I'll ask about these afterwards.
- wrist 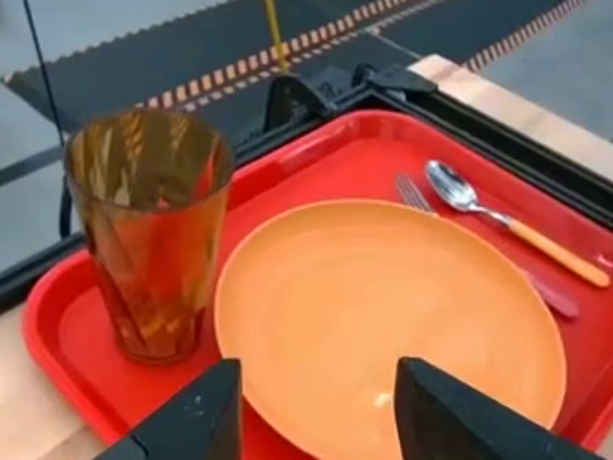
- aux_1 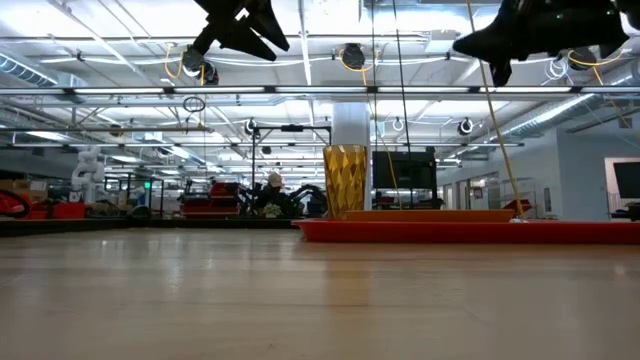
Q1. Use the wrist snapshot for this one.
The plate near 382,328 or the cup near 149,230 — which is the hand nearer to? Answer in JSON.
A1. {"estimate": "cup"}

